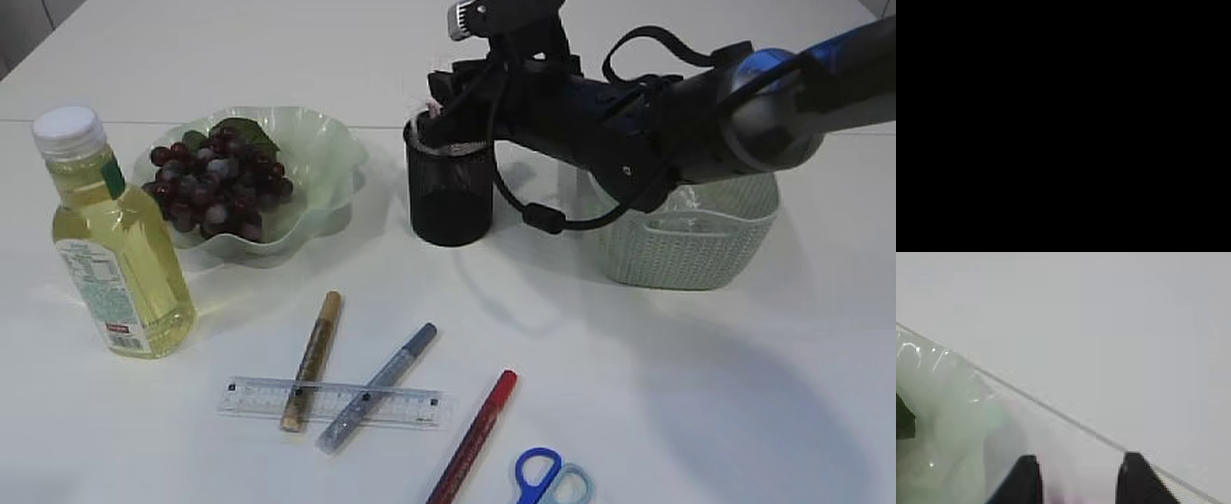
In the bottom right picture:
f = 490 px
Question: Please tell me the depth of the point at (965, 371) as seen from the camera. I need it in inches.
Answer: That's 12.6in.

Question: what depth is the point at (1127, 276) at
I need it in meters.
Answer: Looks like 0.570m.

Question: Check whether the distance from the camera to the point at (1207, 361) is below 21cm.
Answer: No.

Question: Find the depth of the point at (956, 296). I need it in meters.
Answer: About 0.513m from the camera.

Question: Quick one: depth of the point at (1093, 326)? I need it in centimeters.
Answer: I'd say 47.4cm.

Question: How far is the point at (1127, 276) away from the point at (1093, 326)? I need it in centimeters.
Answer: It's about 12.8cm.

